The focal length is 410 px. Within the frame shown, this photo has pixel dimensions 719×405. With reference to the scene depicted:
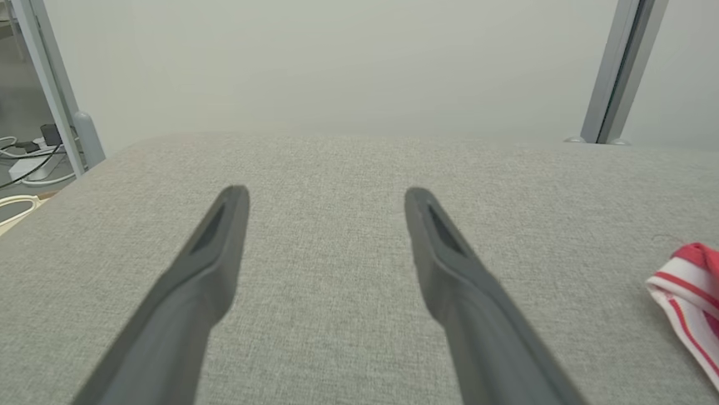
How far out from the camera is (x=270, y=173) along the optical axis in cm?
36.8

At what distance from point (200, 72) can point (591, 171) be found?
67.2 centimetres

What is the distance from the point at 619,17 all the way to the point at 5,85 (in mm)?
2293

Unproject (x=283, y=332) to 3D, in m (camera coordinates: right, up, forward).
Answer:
(-0.041, -0.070, 0.223)

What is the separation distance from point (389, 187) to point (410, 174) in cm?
2.9

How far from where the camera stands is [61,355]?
213 mm

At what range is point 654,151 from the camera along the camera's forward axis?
40.1cm

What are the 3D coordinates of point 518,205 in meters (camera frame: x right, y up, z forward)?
(0.118, -0.002, 0.311)

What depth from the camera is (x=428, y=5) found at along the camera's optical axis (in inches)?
24.71

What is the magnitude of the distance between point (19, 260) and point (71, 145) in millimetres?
831

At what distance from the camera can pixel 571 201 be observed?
317 mm

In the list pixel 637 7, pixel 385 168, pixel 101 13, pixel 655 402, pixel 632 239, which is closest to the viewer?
pixel 655 402

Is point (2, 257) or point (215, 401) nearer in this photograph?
point (215, 401)

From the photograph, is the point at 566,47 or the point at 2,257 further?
the point at 566,47

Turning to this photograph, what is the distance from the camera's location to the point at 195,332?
0.233 feet

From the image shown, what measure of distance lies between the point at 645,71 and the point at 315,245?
2.124ft

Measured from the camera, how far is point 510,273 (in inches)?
9.97

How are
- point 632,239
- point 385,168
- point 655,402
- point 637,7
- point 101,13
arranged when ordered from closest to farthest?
point 655,402
point 632,239
point 385,168
point 637,7
point 101,13

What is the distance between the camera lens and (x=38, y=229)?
314 millimetres

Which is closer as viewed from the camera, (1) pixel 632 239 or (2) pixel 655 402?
(2) pixel 655 402

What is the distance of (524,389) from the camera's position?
6.3cm

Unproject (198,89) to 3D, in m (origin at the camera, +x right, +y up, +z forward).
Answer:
(-0.316, 0.220, 0.768)

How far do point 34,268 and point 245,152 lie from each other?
0.667 ft
